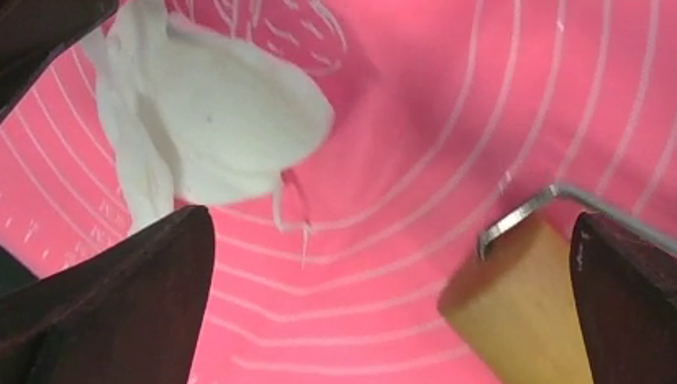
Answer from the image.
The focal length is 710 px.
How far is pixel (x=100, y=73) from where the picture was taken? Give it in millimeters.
Around 246 mm.
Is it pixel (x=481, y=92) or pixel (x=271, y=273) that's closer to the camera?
Pixel (x=481, y=92).
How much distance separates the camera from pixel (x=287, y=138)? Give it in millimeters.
Around 227 mm.
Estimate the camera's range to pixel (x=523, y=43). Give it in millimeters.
Around 192 mm.
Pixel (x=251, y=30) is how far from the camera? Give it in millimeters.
Around 219 mm.
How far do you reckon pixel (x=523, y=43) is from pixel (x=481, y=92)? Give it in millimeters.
Around 19 mm.
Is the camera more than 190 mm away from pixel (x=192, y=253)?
No.
